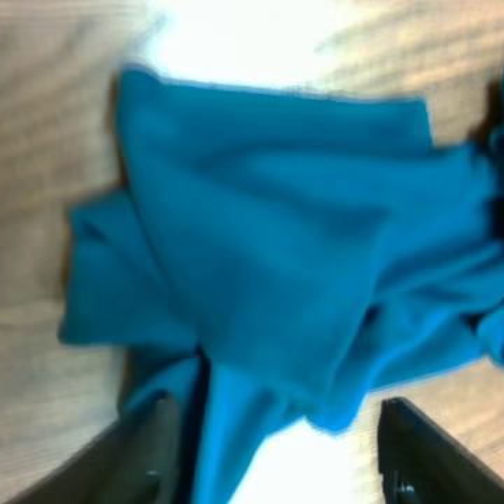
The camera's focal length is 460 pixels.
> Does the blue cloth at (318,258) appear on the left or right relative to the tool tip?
Right
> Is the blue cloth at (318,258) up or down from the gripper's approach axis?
Down
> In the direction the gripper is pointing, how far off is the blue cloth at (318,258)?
11.9 centimeters
